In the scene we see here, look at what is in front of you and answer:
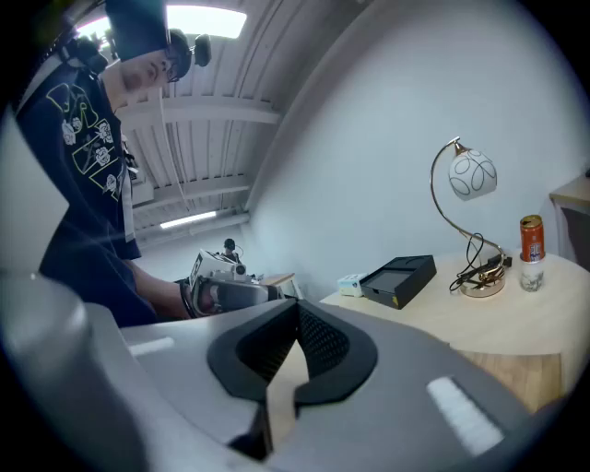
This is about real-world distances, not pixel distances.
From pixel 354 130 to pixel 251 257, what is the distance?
4.500m

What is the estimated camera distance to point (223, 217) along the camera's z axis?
4.308 meters

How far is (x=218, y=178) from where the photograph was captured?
119.28 inches

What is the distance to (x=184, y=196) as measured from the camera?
8.578ft

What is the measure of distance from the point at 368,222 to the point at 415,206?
0.466 meters

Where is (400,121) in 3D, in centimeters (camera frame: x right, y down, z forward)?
(84.1, -91.4, 77.1)

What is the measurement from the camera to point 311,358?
0.081 metres

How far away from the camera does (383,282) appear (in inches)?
19.42

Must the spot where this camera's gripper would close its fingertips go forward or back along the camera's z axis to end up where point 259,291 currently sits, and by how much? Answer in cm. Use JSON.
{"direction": "forward", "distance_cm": 3.7}

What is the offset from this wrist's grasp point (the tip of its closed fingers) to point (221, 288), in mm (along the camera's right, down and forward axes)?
(-87, 15, 52)

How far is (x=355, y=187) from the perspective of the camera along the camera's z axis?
4.324 feet

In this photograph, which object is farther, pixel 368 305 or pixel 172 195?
pixel 172 195

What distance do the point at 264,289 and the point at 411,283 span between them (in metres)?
0.497

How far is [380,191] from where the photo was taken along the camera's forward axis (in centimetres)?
111.9

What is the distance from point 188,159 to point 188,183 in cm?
77.5

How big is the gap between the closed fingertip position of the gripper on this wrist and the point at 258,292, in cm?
5.1

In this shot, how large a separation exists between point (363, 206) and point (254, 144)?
8.228ft

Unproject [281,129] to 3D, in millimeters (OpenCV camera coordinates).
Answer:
(-224, -1667, 1891)

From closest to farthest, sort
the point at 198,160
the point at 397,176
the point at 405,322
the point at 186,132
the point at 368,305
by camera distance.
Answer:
the point at 405,322 → the point at 368,305 → the point at 397,176 → the point at 186,132 → the point at 198,160

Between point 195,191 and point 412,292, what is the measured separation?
12.471ft

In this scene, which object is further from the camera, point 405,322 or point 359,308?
point 359,308

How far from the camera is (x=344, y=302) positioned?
60.8cm

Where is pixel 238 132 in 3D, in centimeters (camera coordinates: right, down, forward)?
(-102.8, -183.5, 205.7)

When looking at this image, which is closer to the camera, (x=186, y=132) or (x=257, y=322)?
(x=257, y=322)

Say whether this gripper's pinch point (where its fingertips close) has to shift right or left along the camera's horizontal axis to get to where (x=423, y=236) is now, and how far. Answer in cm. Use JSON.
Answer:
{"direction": "right", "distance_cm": 102.7}

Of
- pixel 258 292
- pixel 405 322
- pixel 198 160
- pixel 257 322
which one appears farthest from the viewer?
pixel 198 160

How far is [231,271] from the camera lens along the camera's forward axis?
229 millimetres
